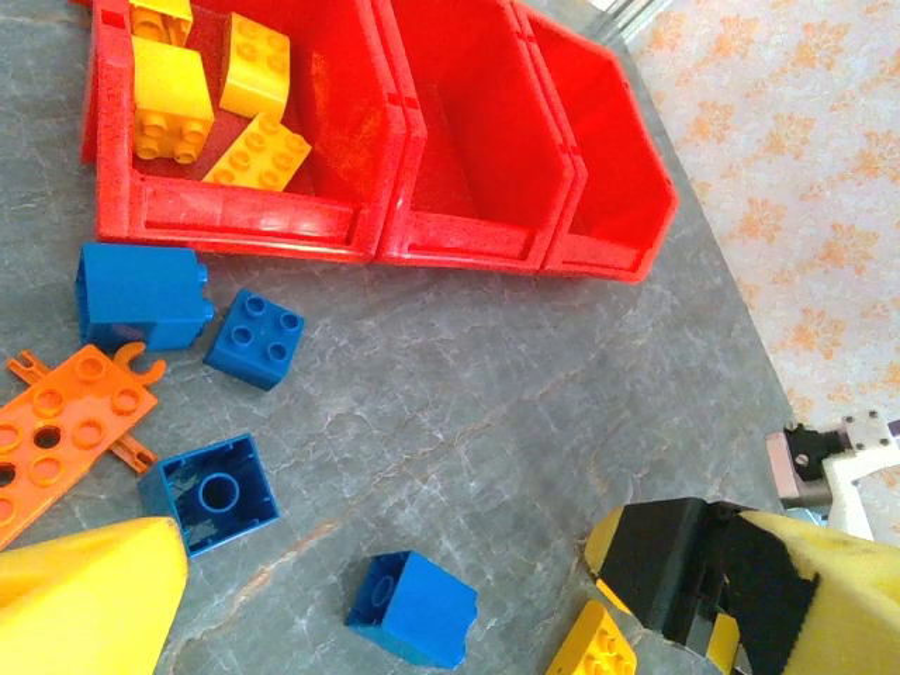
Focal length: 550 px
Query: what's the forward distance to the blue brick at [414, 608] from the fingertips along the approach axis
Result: Estimated 8.0 cm.
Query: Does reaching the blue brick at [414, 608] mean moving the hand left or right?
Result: Left, that's it.
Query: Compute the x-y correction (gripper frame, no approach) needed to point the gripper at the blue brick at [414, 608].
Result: You'd move 1.4 cm left and 11.8 cm down.
